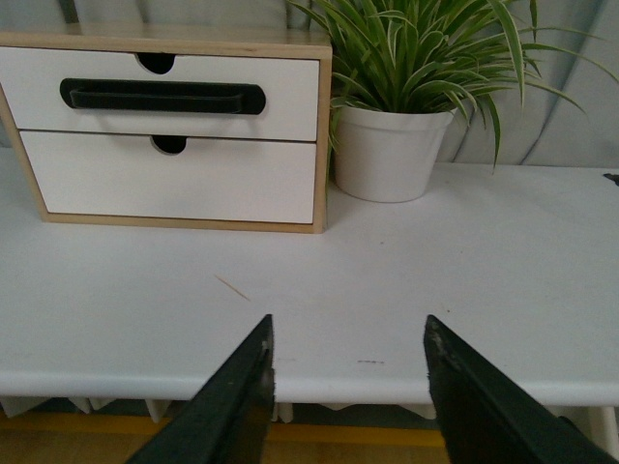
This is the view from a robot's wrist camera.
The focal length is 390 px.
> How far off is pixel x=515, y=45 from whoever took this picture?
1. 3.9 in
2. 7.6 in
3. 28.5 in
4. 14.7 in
4
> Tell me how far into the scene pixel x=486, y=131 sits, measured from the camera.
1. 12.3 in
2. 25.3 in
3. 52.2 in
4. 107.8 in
2
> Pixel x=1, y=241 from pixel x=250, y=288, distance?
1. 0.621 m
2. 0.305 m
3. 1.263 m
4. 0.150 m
2
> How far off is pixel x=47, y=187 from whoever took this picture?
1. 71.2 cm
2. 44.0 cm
2
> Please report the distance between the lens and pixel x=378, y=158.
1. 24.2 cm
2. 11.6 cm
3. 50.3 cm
3
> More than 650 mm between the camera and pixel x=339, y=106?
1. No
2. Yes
1
